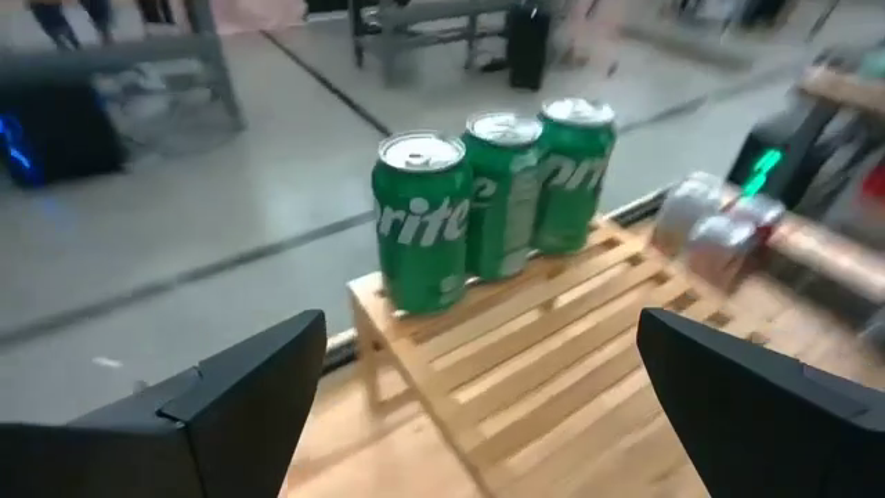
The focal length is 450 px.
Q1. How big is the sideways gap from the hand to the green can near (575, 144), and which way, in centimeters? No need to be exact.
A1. Best guess: 8 cm right.

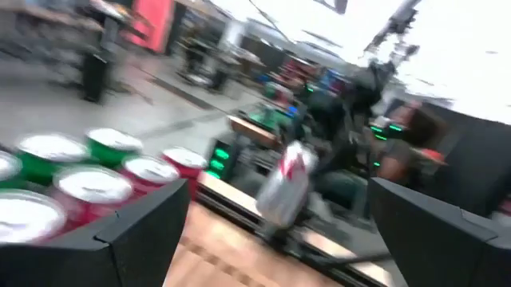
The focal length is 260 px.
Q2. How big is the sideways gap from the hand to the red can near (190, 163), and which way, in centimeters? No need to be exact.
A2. Best guess: 10 cm left.

